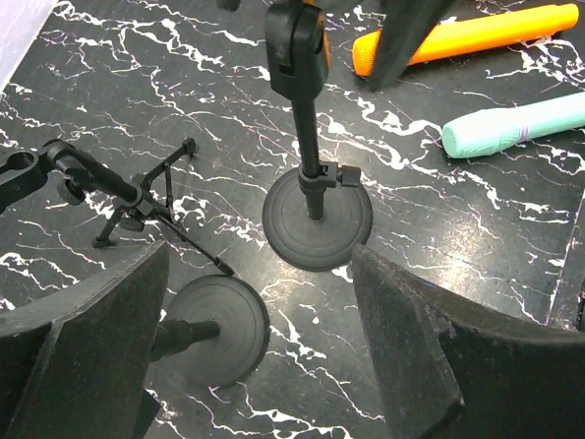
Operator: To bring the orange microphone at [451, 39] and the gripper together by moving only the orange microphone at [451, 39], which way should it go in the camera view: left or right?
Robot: left
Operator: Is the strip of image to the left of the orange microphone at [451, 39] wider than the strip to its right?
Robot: yes
